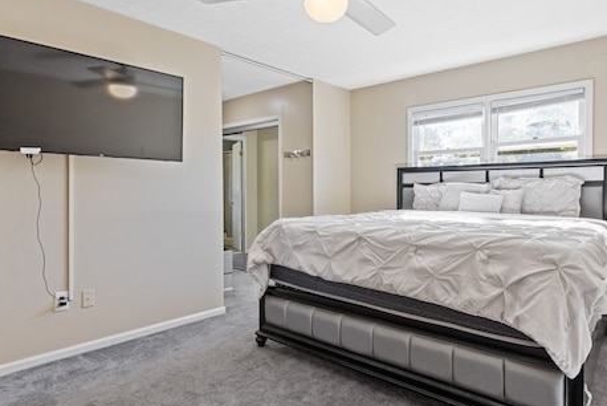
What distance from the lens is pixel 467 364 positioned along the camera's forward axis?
1814 millimetres

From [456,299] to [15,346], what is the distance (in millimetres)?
2837

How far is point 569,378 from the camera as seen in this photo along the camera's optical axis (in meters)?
1.54

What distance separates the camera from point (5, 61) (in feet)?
8.14

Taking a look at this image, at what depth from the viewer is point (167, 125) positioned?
328 centimetres

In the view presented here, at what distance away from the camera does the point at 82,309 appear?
9.75 feet

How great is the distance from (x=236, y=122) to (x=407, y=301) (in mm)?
4545

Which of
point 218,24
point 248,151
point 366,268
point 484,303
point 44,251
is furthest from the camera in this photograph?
point 248,151

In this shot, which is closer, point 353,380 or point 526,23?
point 353,380

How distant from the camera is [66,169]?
290 centimetres

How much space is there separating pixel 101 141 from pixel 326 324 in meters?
2.06

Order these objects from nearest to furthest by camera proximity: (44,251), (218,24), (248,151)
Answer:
1. (44,251)
2. (218,24)
3. (248,151)

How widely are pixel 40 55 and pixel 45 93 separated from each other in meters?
0.24

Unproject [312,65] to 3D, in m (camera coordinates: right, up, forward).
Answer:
(0.11, 1.55, 4.38)

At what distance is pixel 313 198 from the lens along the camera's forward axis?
495 cm

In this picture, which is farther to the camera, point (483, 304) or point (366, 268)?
point (366, 268)

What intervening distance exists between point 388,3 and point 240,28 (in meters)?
1.30

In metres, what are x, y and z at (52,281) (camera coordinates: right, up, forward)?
(-1.76, -0.56, 2.84)

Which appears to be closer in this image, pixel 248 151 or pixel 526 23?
pixel 526 23

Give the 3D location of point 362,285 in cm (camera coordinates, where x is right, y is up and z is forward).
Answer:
(36, -50, 227)

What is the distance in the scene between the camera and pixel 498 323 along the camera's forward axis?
5.65 feet

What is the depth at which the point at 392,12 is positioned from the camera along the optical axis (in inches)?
118

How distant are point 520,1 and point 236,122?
4.15 m
